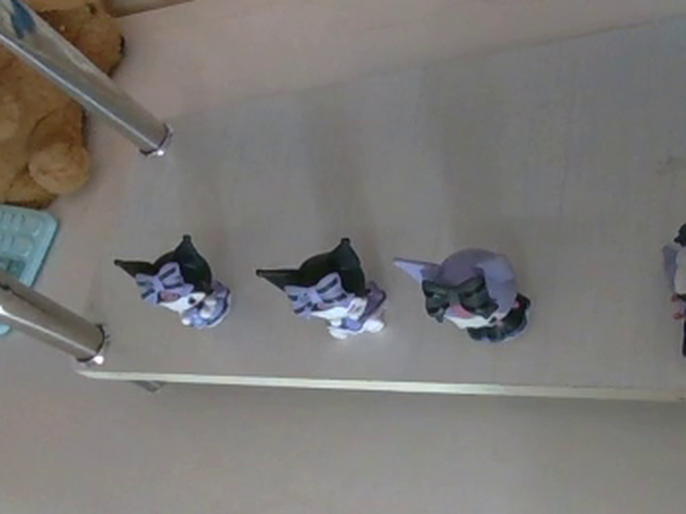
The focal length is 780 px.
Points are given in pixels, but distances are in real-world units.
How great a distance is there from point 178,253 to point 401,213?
0.407 feet

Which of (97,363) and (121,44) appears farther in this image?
(121,44)

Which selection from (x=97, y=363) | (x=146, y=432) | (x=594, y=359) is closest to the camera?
(x=594, y=359)

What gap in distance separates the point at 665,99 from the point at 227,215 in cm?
26.1

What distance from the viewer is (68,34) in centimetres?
72.8

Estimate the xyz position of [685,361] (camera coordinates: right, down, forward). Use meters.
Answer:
(0.143, 0.044, 0.325)

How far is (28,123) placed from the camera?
67.8 centimetres

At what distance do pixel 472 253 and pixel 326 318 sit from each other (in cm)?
8.7

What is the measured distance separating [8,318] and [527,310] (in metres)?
0.297

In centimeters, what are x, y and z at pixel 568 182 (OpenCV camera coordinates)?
(11.2, -3.6, 39.3)

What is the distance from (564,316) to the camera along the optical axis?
361 millimetres

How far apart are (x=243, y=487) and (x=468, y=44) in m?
0.339

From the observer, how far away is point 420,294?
0.403m

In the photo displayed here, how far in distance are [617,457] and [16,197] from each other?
22.53 inches

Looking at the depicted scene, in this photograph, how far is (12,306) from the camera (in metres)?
0.449

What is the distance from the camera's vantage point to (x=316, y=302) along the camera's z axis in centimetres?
37.7

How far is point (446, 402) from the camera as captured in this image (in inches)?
17.34

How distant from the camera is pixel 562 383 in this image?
34.6cm

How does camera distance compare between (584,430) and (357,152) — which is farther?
(357,152)

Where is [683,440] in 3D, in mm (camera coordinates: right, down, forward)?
(164, 89, 372)

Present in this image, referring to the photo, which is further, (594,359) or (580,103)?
(580,103)

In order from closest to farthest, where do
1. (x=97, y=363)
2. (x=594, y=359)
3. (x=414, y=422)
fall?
(x=594, y=359) → (x=414, y=422) → (x=97, y=363)

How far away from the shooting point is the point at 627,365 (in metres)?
0.336
